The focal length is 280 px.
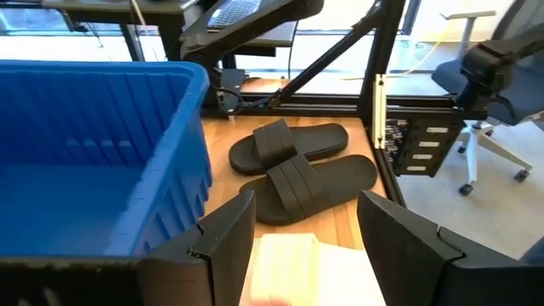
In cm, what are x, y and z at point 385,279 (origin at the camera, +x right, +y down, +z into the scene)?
(3.3, 3.7, 8.2)

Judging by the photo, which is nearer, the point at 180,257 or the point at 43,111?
the point at 180,257

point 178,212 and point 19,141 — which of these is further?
point 19,141

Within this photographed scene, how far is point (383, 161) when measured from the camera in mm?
541

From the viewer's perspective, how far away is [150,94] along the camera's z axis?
0.413m

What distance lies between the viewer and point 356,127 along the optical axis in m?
0.627

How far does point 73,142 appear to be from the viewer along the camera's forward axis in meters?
0.482

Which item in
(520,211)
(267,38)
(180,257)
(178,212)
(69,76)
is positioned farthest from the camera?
(520,211)

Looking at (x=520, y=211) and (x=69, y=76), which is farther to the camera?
(x=520, y=211)

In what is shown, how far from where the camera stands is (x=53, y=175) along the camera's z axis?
50.6cm

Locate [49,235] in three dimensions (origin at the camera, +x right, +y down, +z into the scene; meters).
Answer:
(-0.344, 0.122, 0.416)

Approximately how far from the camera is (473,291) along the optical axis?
4.9 cm

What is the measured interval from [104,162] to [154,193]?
0.365 m

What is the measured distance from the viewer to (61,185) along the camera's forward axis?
0.488 meters

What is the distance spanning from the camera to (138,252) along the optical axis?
0.197m

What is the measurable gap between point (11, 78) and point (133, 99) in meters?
0.173

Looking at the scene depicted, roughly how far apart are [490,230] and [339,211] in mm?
1410

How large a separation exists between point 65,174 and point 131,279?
60.0cm

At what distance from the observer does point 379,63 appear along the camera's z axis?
1.824ft

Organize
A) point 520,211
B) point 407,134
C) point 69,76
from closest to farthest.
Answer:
point 69,76 → point 407,134 → point 520,211

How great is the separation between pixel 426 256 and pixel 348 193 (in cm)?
40.7

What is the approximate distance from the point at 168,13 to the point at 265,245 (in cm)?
79.6

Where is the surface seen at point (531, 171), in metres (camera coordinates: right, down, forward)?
(1.609, 0.095, 1.699)
